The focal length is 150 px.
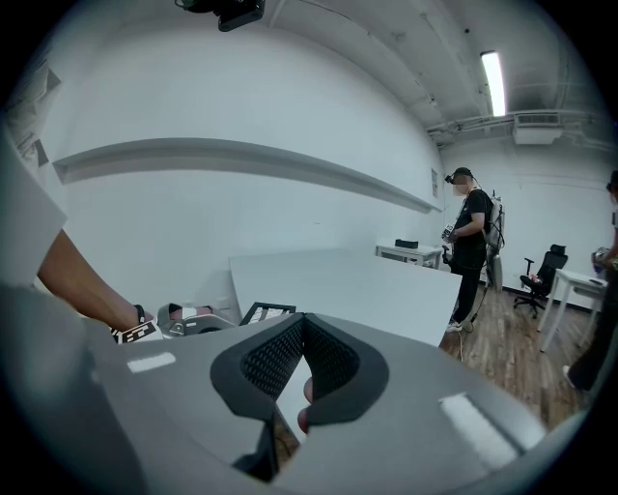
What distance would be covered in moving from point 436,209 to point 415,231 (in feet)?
3.226

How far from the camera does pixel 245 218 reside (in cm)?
94.2

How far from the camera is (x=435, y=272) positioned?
24.82 inches

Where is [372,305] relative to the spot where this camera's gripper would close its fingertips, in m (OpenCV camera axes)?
(0.190, 0.126, 0.280)

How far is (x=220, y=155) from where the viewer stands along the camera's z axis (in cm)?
79.9

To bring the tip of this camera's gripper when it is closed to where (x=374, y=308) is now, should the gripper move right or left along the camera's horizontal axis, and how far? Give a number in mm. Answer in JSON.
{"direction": "right", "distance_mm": 187}

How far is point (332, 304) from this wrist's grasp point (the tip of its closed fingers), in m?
0.325

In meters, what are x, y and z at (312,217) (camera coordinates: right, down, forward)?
(0.025, -0.216, 1.178)

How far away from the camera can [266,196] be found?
98.7 cm

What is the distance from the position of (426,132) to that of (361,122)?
6.782ft

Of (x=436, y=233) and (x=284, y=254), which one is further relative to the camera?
(x=436, y=233)

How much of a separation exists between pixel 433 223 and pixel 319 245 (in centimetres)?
284.4

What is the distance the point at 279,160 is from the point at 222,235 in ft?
2.223

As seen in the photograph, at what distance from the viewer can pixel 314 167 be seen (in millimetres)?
1127

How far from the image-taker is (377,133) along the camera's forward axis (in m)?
1.246

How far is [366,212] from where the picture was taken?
146.8 centimetres

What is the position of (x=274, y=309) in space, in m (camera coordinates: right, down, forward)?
(-0.085, 0.163, 0.335)

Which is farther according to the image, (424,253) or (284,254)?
(424,253)

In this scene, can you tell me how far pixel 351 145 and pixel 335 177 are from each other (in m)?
0.321

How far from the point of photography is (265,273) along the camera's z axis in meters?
0.628

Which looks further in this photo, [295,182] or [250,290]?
[295,182]

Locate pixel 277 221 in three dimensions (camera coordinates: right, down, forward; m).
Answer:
(-0.233, -0.159, 1.049)

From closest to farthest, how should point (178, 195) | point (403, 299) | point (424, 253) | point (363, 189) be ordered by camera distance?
1. point (403, 299)
2. point (178, 195)
3. point (424, 253)
4. point (363, 189)

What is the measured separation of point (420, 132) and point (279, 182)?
267.3 cm

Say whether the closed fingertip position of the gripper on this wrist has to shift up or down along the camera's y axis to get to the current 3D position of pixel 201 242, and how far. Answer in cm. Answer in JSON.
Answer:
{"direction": "up", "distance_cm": 6.1}

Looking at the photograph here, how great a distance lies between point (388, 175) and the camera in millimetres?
1377

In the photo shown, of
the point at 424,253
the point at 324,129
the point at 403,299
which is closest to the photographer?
the point at 403,299
